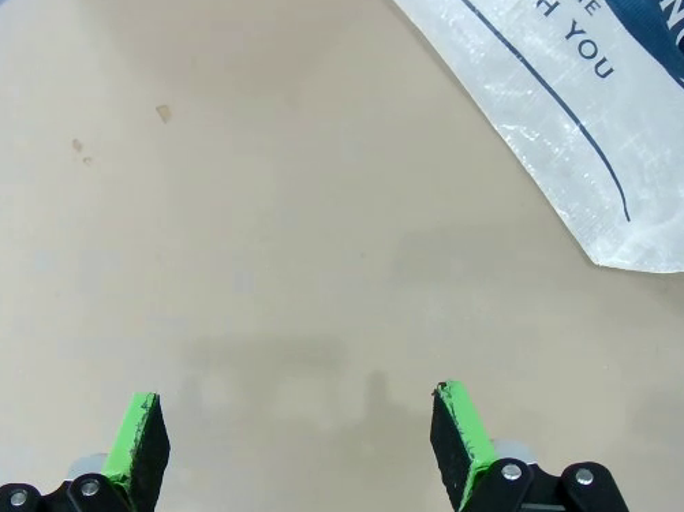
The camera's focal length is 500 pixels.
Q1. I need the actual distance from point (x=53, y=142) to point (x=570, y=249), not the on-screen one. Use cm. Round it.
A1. About 31 centimeters, straight-line.

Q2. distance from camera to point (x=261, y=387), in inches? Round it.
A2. I'd say 10 inches.

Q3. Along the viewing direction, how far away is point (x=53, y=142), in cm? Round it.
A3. That's 27 centimeters.

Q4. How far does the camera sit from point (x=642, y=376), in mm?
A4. The camera is 241 millimeters from point (x=642, y=376).

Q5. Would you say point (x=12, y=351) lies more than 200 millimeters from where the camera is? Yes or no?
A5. yes

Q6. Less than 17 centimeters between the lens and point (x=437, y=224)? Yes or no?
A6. no

